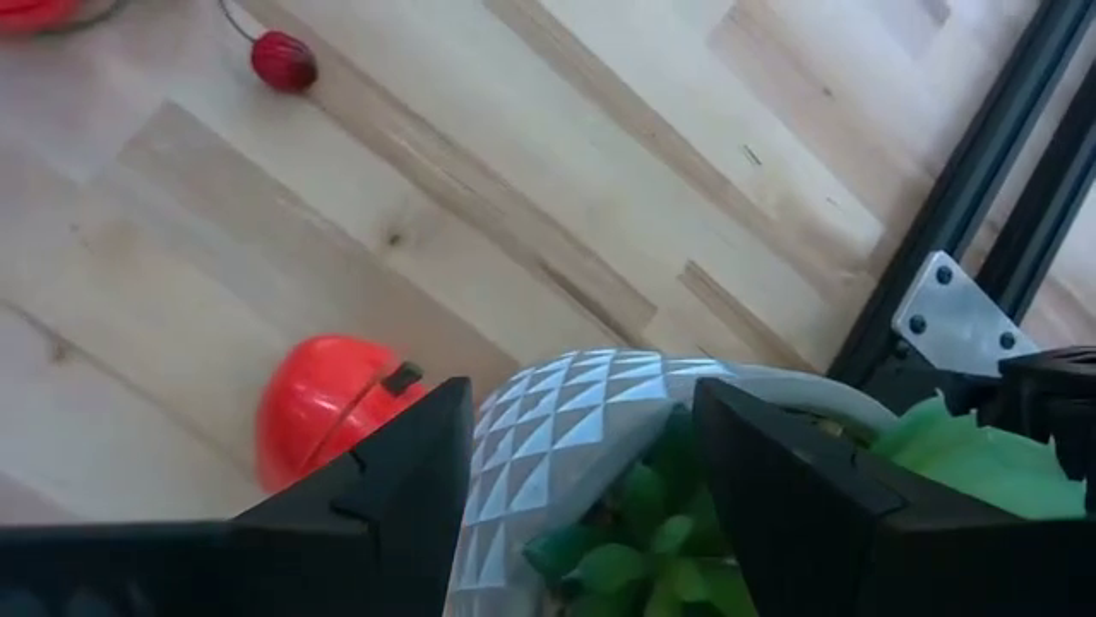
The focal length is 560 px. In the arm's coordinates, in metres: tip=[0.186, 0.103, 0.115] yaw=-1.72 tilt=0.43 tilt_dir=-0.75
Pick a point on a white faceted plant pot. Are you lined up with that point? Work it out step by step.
White faceted plant pot: at (565, 429)
Spot straight below the gripper: (494, 349)
Gap right in the picture ≈ 0.000 m
Gap up in the picture ≈ -0.010 m
Picture right, in the arm's axes = (cos(yaw), sin(yaw)) = (cos(-1.72), sin(-1.72)) = (-0.149, -0.989)
Picture up, in the arm's axes = (-sin(yaw), cos(yaw)) = (0.989, -0.149)
Move = gap right × picture right + gap up × picture up = 0.000 × (-0.149, -0.989) + (-0.010) × (0.989, -0.149) = (-0.010, 0.001) m
Target = tip + move = (0.186, 0.103) + (-0.010, 0.001) = (0.176, 0.104) m
Distance to move = √((-0.010)² + 0.001²) = 0.010 m
Lined up (within 0.02 m)? 0.010 < 0.02, so yes
